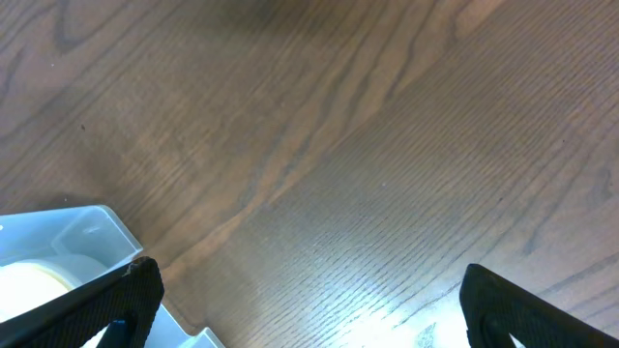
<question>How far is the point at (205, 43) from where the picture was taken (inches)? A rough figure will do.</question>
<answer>Looks like 11 inches.</answer>
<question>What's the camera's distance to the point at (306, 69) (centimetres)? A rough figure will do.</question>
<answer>I'd say 28 centimetres.</answer>
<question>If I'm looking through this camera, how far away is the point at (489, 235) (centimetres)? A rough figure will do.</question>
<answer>Somewhere near 27 centimetres.</answer>
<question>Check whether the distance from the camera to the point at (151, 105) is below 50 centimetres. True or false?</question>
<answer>true</answer>
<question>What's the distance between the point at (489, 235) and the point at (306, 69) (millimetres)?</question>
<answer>218 millimetres or so.</answer>
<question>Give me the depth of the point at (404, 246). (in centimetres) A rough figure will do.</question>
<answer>Somewhere near 28 centimetres.</answer>
